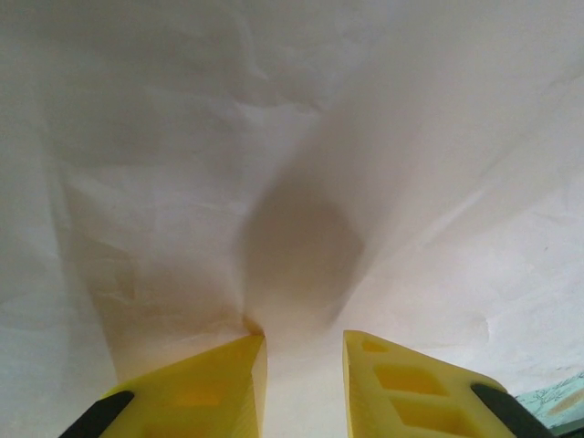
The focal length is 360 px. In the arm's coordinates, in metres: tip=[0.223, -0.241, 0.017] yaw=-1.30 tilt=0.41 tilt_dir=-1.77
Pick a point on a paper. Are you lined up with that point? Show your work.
Paper: at (308, 171)
Going straight down, the gripper lands at: (295, 335)
Gap right in the image ≈ 0.003 m
Gap up in the image ≈ 0.051 m
Image right, in the arm's axes = (cos(yaw), sin(yaw)) = (cos(-1.30), sin(-1.30)) = (0.267, -0.964)
Image up, in the arm's axes = (-sin(yaw), cos(yaw)) = (0.964, 0.267)
Move = gap right * image right + gap up * image up = 0.003 * (0.267, -0.964) + 0.051 * (0.964, 0.267) = (0.050, 0.011) m
Target = tip + move = (0.223, -0.241) + (0.050, 0.011) = (0.273, -0.230) m
Length of the move = sqrt(0.050^2 + 0.011^2) = 0.051 m
Lined up (within 0.02 m)? 0.051 >= 0.02, so no
